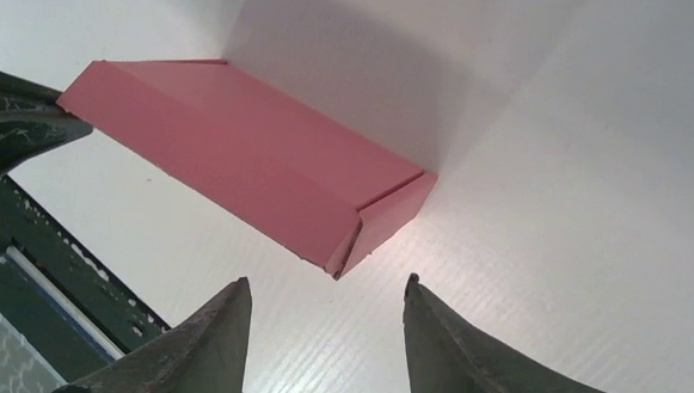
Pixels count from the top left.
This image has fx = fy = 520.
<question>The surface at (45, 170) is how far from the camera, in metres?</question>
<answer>0.354 metres.</answer>
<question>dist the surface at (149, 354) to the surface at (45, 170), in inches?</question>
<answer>12.6 inches.</answer>
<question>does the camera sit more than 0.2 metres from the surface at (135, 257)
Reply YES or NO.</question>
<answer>YES.</answer>
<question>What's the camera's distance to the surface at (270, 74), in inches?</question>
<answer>10.3 inches.</answer>
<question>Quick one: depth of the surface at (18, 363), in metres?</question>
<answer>0.421 metres.</answer>
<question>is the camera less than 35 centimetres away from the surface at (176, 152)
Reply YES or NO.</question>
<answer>YES.</answer>
